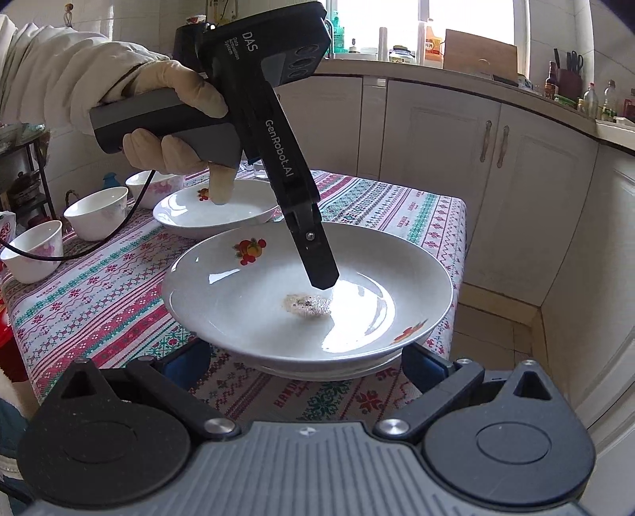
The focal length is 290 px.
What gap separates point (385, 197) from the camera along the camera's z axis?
1.549 ft

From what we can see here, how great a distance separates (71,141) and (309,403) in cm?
198.0

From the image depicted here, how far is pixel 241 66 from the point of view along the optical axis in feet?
0.47

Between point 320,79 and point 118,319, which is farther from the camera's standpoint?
point 320,79

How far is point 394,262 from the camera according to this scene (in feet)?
0.65

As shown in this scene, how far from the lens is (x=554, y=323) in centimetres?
73.1

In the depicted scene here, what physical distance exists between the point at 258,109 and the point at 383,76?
90.3 centimetres

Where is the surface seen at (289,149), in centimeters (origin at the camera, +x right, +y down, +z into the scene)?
(-0.9, -6.2, 13.9)

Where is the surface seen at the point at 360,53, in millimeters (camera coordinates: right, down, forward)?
(274, -1115, 1189)

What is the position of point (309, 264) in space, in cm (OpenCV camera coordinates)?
(0.1, -0.4, 16.3)

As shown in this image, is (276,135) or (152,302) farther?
(152,302)

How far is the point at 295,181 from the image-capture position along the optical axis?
140 mm

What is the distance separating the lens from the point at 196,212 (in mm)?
414

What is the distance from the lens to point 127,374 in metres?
0.08

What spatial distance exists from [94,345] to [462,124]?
1.03m

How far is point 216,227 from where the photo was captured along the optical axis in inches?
12.03

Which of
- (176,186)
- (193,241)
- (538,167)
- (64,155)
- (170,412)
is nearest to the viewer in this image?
(170,412)

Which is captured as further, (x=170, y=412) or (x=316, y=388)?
(x=316, y=388)

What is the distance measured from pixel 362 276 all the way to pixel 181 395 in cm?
15.9

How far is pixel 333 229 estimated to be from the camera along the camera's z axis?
22.5 cm

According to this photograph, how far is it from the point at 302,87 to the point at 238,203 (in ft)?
2.57

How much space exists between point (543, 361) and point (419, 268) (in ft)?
3.10

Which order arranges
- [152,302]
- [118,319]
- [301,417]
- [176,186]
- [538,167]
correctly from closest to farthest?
[301,417]
[118,319]
[152,302]
[176,186]
[538,167]
